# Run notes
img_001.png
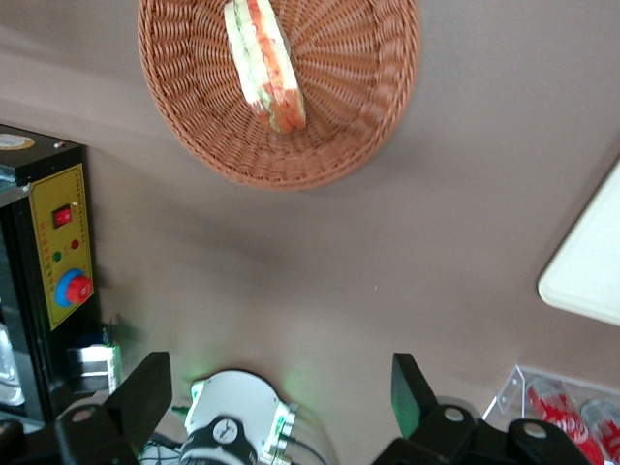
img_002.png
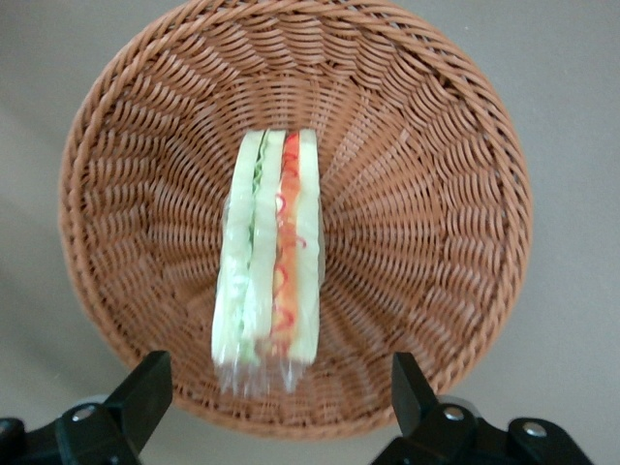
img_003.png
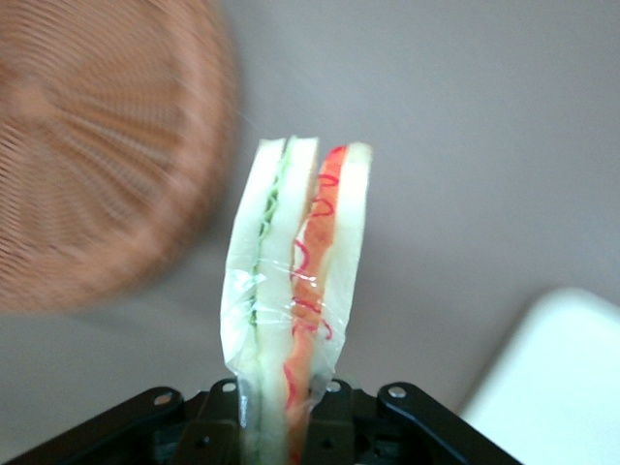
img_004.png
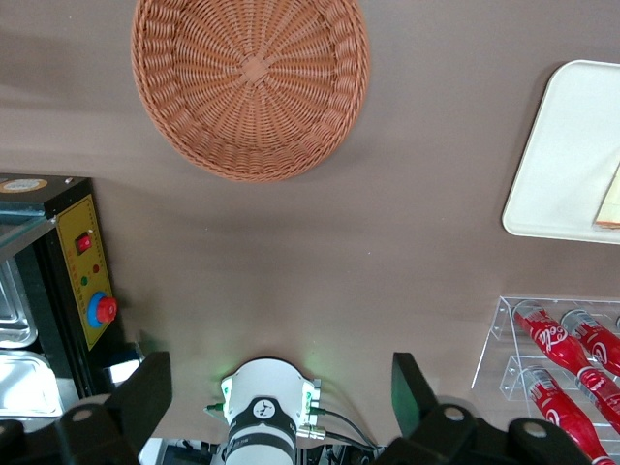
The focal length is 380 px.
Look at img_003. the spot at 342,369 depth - 12.6 inches
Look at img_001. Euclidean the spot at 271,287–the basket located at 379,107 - 12.5 inches
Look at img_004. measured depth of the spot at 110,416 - 4.3 inches
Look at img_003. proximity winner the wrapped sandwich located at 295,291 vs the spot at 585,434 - the wrapped sandwich located at 295,291
